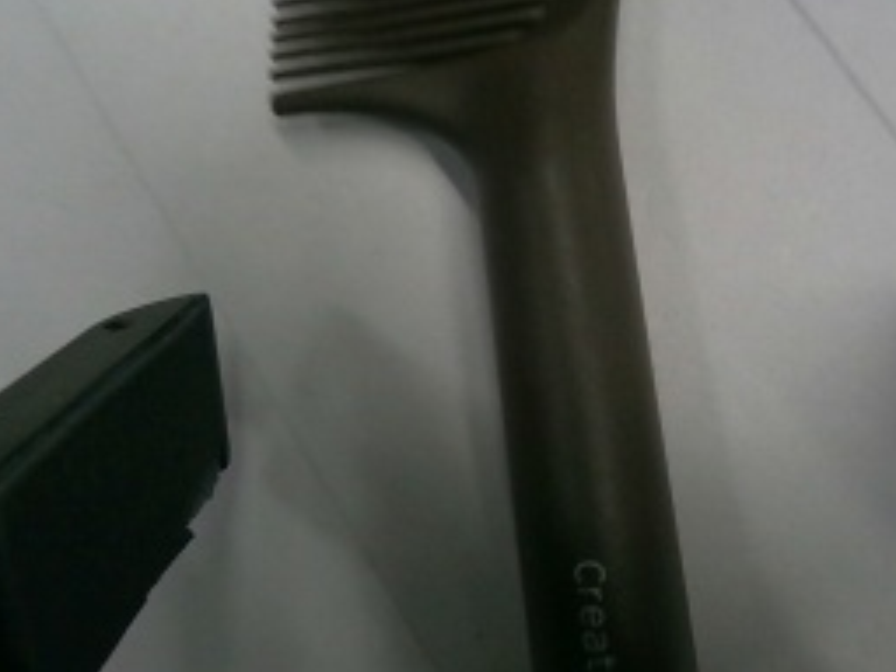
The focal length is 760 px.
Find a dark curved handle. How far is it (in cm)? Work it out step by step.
Position in the image: (586, 467)
Edges: (505, 415), (654, 393)
Size in pixels = √((654 - 505)² + (415 - 393)²) = 151 px
Physical size ≈ 1.8 cm
Distance from the camera = focal length × physical size / size in pixels = 760 × 1.8 / 151 = 9.1 cm
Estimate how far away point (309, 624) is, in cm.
10.0
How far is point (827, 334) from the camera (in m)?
0.10
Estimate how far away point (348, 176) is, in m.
0.11
